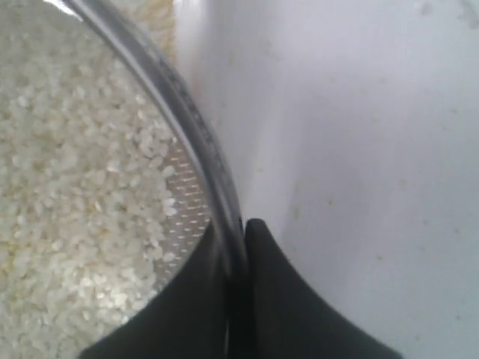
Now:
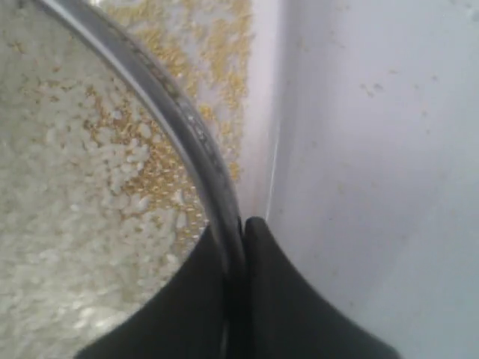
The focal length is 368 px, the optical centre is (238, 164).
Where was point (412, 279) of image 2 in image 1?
[407, 288]
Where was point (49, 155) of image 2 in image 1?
out of view
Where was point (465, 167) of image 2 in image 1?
[443, 155]
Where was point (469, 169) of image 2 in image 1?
[448, 156]
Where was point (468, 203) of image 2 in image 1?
[455, 193]
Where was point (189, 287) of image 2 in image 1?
on the gripper
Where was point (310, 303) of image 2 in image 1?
on the gripper
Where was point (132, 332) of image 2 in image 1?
on the gripper
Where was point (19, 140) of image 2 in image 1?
out of view
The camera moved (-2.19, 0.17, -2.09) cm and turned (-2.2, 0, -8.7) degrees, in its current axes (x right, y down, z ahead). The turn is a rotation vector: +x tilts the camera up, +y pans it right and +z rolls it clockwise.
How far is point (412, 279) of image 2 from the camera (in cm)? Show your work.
Match in image 1: (407, 288)
Lens distortion: small
With the camera's turn undone = (407, 288) rotated by (2.2, 0, 8.7) degrees = (385, 296)
Disparity in x = 385 - 412 = -27 px
Pixels from centre = 385 - 238 = 147 px
Depth = (focal length * move right - pixels from centre * move ahead) / disparity = (368 * (-2.19) - 147 * (-2.09)) / (-27) = (-805.92 - (-307.23)) / (-27) = -498.69 / (-27) = 18.5 cm
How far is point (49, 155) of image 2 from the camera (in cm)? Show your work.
Match in image 1: out of view, so can't triangulate
Depth ~ 13.7 cm
